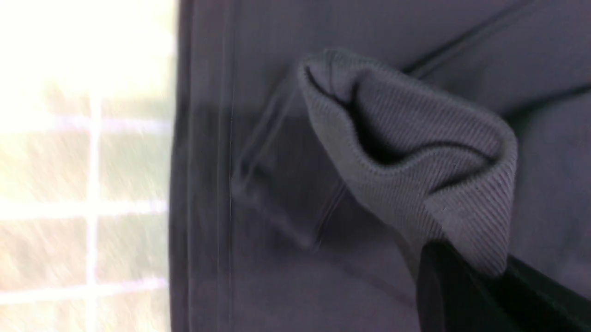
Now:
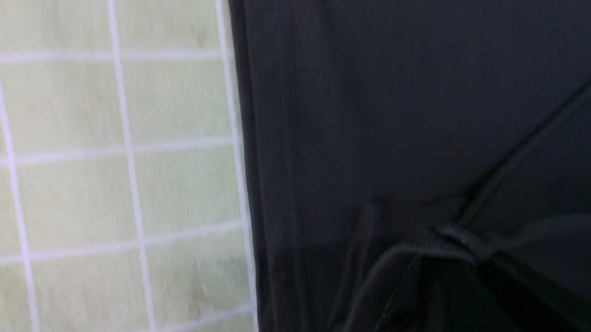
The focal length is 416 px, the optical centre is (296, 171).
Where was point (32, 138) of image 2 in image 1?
out of view
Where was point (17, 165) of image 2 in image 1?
out of view
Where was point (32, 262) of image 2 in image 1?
out of view
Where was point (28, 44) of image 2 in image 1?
out of view
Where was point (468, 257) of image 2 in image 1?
on the gripper
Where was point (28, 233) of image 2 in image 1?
out of view
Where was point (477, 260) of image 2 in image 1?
on the gripper
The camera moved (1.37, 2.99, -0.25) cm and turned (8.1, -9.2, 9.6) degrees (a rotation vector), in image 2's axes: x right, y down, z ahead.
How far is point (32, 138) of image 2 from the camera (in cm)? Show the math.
Match in image 1: out of view, so can't triangulate
Depth by eye: about 18.1 cm
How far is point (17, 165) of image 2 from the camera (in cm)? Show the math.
Match in image 1: out of view, so can't triangulate
Depth by eye: about 18.0 cm
